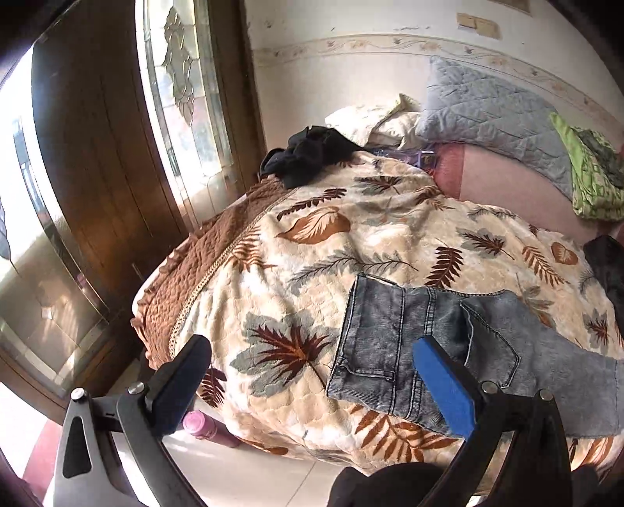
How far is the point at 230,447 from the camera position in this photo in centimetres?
54.1

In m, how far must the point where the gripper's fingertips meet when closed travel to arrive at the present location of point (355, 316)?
0.179

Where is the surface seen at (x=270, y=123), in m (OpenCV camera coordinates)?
(-0.222, -0.787, 1.115)

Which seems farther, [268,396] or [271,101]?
[271,101]

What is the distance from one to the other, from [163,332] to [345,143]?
2.479 ft

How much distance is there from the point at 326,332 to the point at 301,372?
67mm

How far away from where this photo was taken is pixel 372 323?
11.37 inches

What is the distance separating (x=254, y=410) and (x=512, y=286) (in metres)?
0.500

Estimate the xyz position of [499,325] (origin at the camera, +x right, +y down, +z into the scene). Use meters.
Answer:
(0.286, 0.087, 0.274)

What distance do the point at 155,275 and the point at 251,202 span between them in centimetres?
31.7

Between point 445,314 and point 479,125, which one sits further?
point 479,125

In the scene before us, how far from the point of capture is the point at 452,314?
270 mm

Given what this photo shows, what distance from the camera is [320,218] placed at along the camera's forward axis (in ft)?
1.604

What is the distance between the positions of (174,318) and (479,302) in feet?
1.611

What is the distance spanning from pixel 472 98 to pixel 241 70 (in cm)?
99.9

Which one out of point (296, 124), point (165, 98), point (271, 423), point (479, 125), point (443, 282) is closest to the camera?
point (271, 423)

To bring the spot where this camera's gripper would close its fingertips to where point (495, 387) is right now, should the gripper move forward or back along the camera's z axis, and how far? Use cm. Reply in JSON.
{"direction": "back", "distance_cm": 7.1}

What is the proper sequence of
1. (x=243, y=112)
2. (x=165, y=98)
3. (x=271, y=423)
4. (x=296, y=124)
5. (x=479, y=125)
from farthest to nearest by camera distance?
(x=296, y=124) > (x=243, y=112) > (x=165, y=98) > (x=479, y=125) > (x=271, y=423)

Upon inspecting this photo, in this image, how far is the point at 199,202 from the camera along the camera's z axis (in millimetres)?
938

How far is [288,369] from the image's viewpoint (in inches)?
11.14

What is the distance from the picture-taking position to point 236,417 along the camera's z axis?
298 mm

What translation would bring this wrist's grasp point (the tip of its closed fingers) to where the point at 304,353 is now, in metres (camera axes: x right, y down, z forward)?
(-0.008, 0.072, 0.158)

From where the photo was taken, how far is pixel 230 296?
0.370 m

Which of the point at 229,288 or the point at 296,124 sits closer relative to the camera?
the point at 229,288

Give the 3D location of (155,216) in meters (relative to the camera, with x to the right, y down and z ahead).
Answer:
(-0.584, -0.196, 0.744)

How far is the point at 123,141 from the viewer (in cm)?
52.3

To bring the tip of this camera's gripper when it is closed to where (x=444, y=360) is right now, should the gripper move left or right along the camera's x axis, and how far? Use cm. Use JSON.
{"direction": "right", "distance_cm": 5.5}
